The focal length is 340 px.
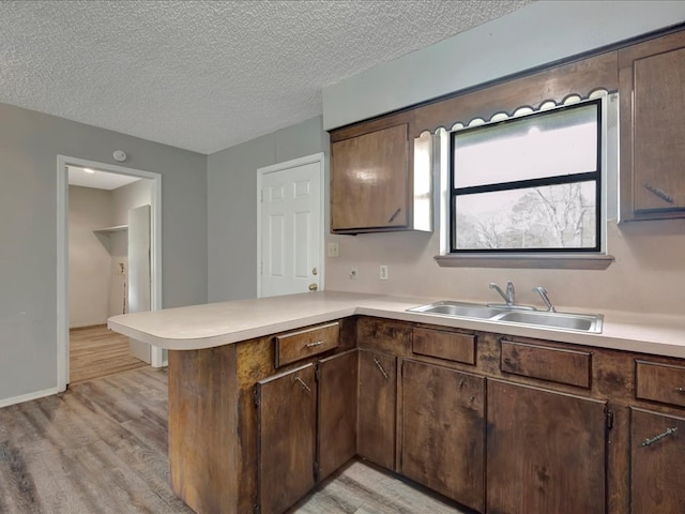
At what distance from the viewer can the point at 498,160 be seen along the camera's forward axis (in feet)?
7.23

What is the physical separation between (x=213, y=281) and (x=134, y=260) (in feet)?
3.22

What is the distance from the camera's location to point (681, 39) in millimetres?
1413

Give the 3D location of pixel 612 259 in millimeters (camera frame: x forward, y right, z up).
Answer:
(1744, 1381, -14)

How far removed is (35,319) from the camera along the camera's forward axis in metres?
2.93

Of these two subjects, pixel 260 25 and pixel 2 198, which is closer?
pixel 260 25

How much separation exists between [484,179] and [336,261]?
1.30 metres

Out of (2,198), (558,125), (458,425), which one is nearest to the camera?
(458,425)

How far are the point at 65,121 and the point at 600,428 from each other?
14.2 feet

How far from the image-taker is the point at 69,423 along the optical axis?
2.49 m

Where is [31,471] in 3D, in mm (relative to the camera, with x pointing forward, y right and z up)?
(1932, -1760, -1215)

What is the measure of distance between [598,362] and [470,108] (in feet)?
4.66

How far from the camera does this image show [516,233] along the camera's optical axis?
2.13 m

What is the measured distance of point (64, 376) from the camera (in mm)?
3072

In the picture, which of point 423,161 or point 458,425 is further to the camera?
point 423,161

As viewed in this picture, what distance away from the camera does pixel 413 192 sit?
215 centimetres

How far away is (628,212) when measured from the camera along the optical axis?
153 cm

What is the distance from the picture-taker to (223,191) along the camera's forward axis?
400 cm

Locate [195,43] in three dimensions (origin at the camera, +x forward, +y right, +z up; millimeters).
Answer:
(1988, -857, 1244)

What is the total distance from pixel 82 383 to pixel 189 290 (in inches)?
51.3

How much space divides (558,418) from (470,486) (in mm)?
545

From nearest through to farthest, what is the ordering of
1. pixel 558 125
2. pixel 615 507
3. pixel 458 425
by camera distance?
1. pixel 615 507
2. pixel 458 425
3. pixel 558 125

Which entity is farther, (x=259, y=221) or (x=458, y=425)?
(x=259, y=221)
